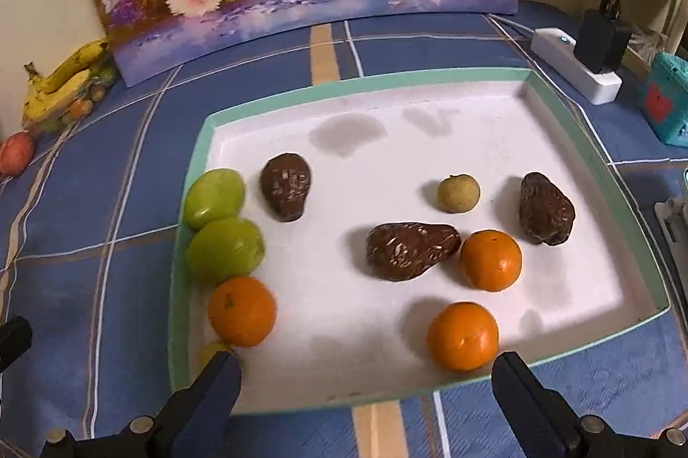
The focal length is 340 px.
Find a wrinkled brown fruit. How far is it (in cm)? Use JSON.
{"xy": [400, 251], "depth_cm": 17.3}
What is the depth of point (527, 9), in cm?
37.3
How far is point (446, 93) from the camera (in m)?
0.259
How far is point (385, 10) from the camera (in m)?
0.351
